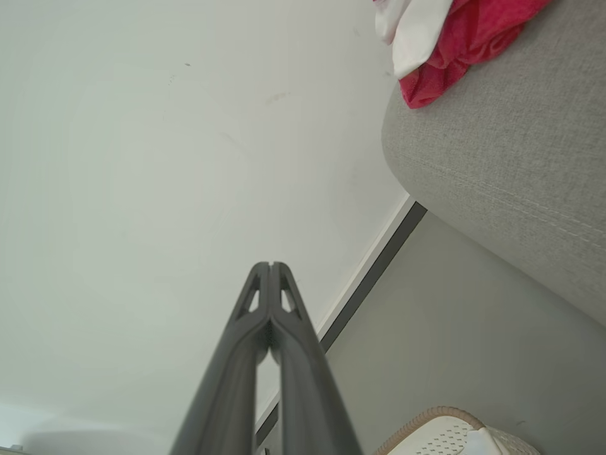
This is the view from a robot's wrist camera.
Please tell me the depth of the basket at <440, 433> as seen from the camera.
0.423 metres.
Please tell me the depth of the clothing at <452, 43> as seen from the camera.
0.237 metres.
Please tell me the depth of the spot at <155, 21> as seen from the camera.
0.502 metres.
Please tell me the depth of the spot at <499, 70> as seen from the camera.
0.237 metres.
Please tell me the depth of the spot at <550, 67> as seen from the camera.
0.201 metres.
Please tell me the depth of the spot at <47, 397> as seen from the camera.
0.756 metres.
